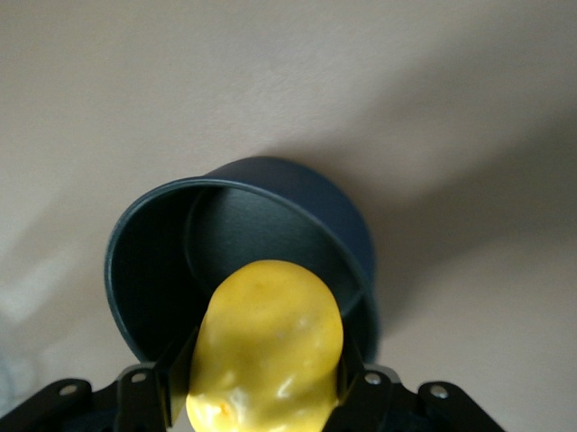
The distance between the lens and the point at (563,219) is 0.209 m.
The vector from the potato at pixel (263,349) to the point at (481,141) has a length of 0.176 m.
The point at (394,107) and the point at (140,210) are 0.160 m apart.
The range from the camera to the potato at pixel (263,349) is 0.123 m.
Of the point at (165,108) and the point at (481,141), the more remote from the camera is the point at (165,108).
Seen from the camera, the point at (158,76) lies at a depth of 0.248 m.
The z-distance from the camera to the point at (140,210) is 0.188 m.
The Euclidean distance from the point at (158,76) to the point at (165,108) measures 0.022 m.
